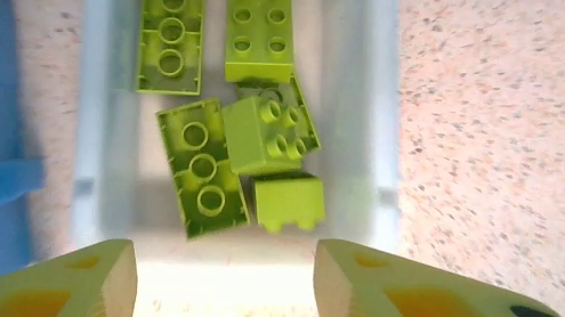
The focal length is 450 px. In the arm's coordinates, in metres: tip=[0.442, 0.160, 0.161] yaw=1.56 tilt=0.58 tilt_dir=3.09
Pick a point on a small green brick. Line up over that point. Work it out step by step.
Small green brick: at (210, 194)
Where the gripper would land: (217, 198)
Offset right in the picture ≈ -0.003 m
Offset up in the picture ≈ 0.002 m
Picture right, in the arm's axes = (cos(yaw), sin(yaw)) = (cos(1.56), sin(1.56)) = (0.011, 1.000)
Picture up, in the arm's axes = (-sin(yaw), cos(yaw)) = (-1.000, 0.011)
Move = offset right × picture right + offset up × picture up = -0.003 × (0.011, 1.000) + 0.002 × (-1.000, 0.011) = (-0.002, -0.003) m
New position = tip + move = (0.442, 0.160) + (-0.002, -0.003) = (0.440, 0.157) m
Length of the move = √((-0.002)² + (-0.003)²) = 0.004 m
Lined up to begin with (within 0.02 m)? 0.004 < 0.02, so yes
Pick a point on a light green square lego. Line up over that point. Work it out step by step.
Light green square lego: at (264, 141)
Where the gripper would land: (217, 198)
Offset right in the picture ≈ 0.021 m
Offset up in the picture ≈ 0.026 m
Picture right, in the arm's axes = (cos(yaw), sin(yaw)) = (cos(1.56), sin(1.56)) = (0.011, 1.000)
Picture up, in the arm's axes = (-sin(yaw), cos(yaw)) = (-1.000, 0.011)
Move = offset right × picture right + offset up × picture up = 0.021 × (0.011, 1.000) + 0.026 × (-1.000, 0.011) = (-0.026, 0.021) m
New position = tip + move = (0.442, 0.160) + (-0.026, 0.021) = (0.416, 0.181) m
Length of the move = √((-0.026)² + 0.021²) = 0.033 m
Lined up to begin with (within 0.02 m)? 0.033 ≥ 0.02, so no
